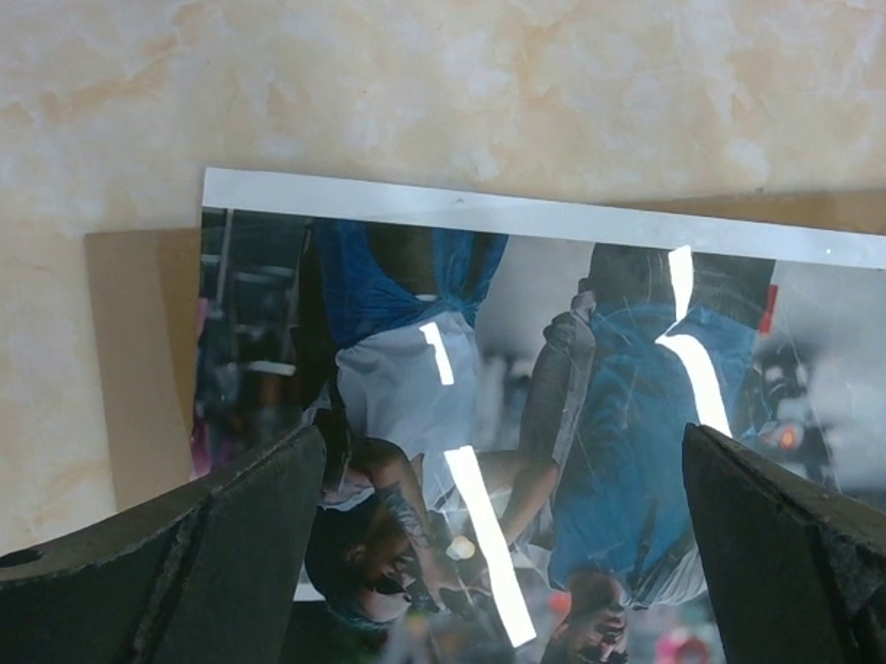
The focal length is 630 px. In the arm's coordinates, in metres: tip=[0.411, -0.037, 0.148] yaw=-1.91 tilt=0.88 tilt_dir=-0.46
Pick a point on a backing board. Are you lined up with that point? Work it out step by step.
Backing board: pixel (133, 364)
Going straight down, the gripper lands at: (457, 394)
Gap right in the image ≈ -0.131 m
Gap up in the image ≈ 0.013 m
Image right, in the arm's axes = (cos(yaw), sin(yaw)) = (cos(-1.91), sin(-1.91)) = (-0.333, -0.943)
Image up, in the arm's axes = (-sin(yaw), cos(yaw)) = (0.943, -0.333)
Move = gap right × image right + gap up × image up = -0.131 × (-0.333, -0.943) + 0.013 × (0.943, -0.333) = (0.056, 0.119) m
New position = tip + move = (0.411, -0.037) + (0.056, 0.119) = (0.467, 0.082) m
Length of the move = √(0.056² + 0.119²) = 0.132 m
Lined up (within 0.02 m)? 0.132 ≥ 0.02, so no
